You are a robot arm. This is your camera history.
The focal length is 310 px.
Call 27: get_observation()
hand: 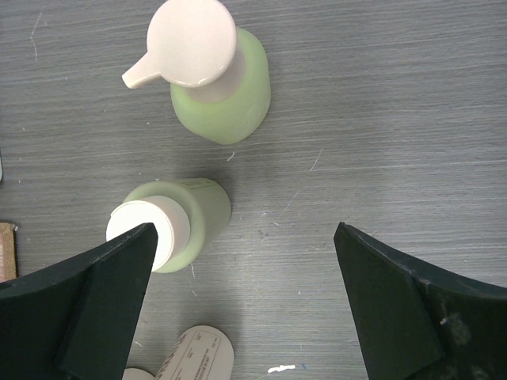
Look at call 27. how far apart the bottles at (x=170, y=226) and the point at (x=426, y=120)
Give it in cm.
28.2 centimeters

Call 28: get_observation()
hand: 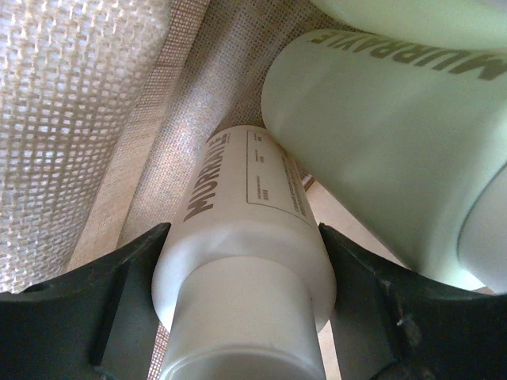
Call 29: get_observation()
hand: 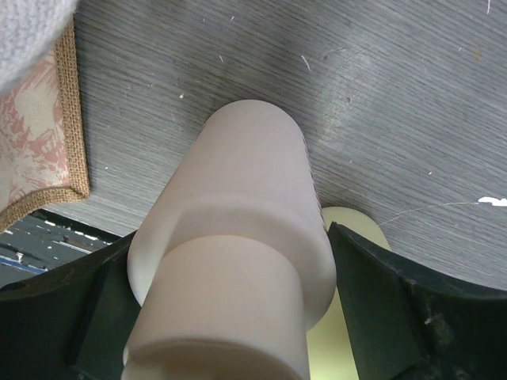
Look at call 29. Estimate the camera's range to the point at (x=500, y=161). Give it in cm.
20.1 centimeters

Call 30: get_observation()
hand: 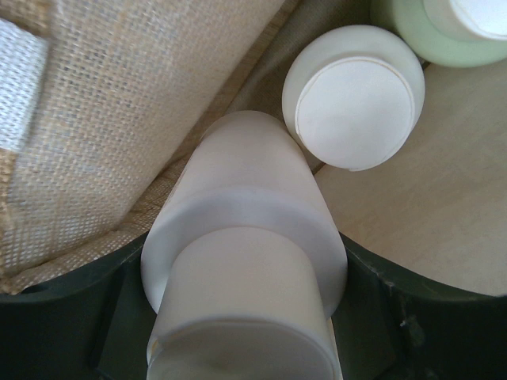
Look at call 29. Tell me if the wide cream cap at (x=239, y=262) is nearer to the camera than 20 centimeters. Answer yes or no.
Yes

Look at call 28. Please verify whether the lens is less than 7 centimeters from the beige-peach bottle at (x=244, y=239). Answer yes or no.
No

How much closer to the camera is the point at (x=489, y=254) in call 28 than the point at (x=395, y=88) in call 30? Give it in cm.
3.8 centimeters

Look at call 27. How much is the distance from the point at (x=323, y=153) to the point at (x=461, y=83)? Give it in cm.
15.6 centimeters

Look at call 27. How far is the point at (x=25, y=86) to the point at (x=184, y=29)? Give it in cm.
30.6 centimeters

